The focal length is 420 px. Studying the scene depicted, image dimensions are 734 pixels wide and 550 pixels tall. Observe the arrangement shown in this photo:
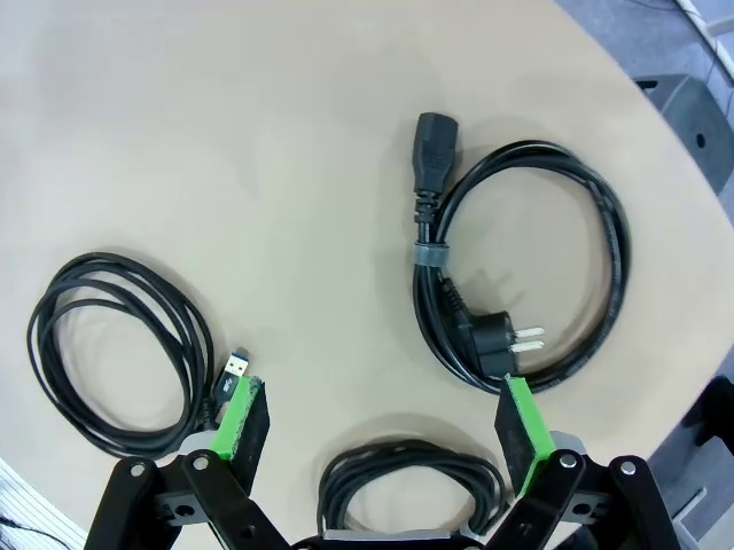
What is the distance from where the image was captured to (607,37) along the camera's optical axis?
0.976 metres

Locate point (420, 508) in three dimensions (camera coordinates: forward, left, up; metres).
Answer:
(0.283, -0.039, -0.172)

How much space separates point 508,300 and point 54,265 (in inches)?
12.25

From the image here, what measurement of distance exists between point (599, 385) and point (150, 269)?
31.6cm

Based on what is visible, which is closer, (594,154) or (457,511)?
(594,154)

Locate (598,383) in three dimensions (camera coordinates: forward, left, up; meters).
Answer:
(0.264, -0.167, -0.073)

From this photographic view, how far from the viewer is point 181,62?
0.210m

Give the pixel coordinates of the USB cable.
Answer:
[119,350]

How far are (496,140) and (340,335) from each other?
0.150 m

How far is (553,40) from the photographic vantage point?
8.36 inches

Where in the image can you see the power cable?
(528, 288)

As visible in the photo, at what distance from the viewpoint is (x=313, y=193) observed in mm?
231

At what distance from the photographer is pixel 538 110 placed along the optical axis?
0.731 feet

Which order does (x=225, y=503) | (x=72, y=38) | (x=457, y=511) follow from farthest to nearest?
(x=457, y=511) → (x=72, y=38) → (x=225, y=503)

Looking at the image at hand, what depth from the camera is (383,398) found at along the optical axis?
0.260m

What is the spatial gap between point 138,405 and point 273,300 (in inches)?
5.30

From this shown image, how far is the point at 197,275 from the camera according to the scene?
23.9cm

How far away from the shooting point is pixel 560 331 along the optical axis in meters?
0.254

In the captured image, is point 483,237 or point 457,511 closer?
point 483,237
